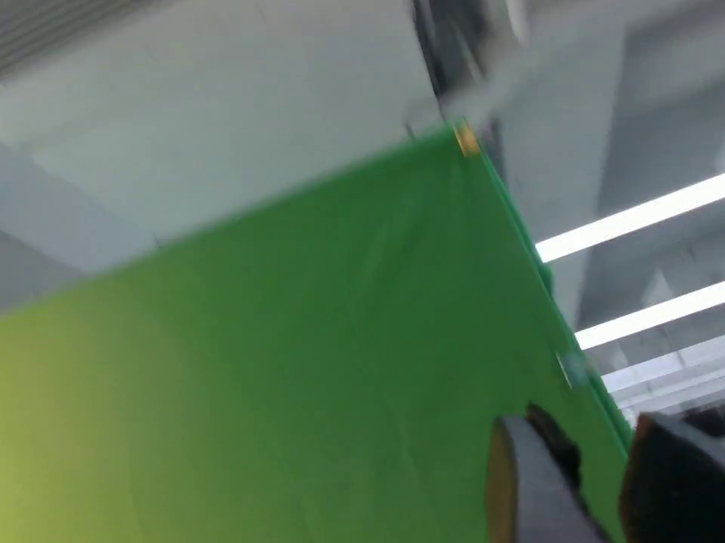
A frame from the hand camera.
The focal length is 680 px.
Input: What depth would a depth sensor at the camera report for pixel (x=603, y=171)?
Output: 3.55 m
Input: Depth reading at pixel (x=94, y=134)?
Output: 2.29 m
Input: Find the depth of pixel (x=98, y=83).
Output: 2.10 m
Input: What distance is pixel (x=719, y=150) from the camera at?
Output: 3.63 m
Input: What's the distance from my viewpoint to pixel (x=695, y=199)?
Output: 4.01 m
